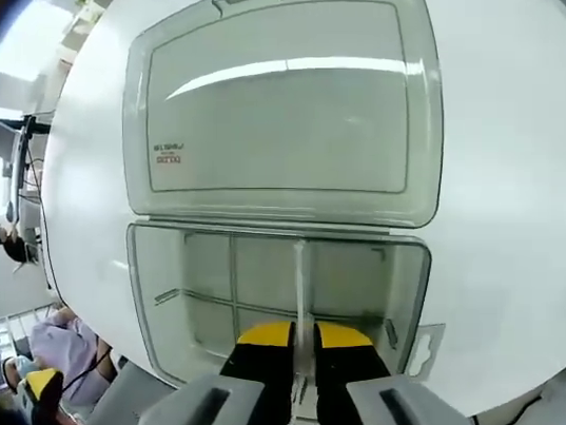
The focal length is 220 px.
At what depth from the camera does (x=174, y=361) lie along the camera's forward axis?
0.128 m

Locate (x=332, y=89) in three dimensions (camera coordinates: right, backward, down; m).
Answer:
(0.020, -0.083, -0.053)

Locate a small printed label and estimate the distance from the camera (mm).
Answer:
[168, 153], 111 mm

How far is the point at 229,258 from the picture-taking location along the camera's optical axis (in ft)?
0.479

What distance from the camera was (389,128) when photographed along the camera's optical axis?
3.13 inches

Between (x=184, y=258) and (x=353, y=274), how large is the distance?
12.2cm

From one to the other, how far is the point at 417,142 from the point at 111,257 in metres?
0.288

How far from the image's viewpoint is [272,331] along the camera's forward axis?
3.56 inches

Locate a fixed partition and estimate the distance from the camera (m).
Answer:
[216,302], 0.150 m

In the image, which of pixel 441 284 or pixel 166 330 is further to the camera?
pixel 166 330

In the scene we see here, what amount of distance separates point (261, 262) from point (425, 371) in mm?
118

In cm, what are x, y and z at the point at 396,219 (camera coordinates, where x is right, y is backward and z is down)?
(4.6, -8.3, 0.3)

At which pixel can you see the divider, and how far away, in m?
(300, 283), 0.132 m

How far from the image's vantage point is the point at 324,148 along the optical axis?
9.0cm

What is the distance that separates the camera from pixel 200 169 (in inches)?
4.26

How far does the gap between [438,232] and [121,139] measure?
29.8 cm

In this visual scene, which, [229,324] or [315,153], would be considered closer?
[315,153]

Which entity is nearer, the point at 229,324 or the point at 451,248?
the point at 451,248

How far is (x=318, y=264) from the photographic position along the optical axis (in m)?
0.130

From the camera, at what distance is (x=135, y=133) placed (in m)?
0.108
